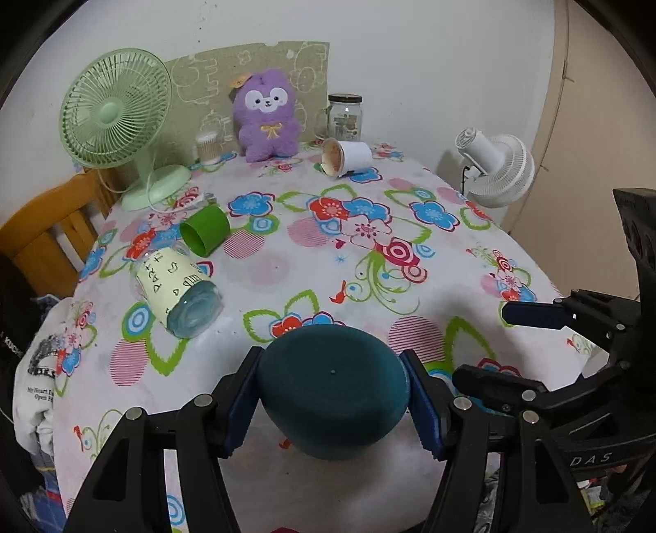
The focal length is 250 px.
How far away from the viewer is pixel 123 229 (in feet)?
1.083

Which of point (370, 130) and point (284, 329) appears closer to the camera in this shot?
point (284, 329)

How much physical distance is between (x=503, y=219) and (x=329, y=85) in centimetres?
118.0

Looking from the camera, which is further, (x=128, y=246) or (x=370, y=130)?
(x=370, y=130)

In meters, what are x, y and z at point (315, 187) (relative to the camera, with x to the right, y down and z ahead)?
(-0.025, -0.167, 0.401)

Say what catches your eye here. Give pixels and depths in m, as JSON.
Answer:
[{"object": "cup", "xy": [334, 390], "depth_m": 0.087}]

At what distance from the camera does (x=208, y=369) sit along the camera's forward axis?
0.195m

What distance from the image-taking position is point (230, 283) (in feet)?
0.850

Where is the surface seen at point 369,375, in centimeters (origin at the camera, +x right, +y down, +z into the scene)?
(1.5, 3.4, 9.2)

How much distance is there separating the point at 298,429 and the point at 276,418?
11mm

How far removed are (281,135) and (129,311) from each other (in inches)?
17.10

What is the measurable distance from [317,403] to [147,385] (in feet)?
0.642

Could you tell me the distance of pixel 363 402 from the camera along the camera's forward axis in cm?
8.4

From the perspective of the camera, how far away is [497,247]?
1.056 ft

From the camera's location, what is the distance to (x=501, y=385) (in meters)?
0.095

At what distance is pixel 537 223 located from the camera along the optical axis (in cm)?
92.6

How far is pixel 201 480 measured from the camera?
0.138ft

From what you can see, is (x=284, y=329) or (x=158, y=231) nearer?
(x=284, y=329)
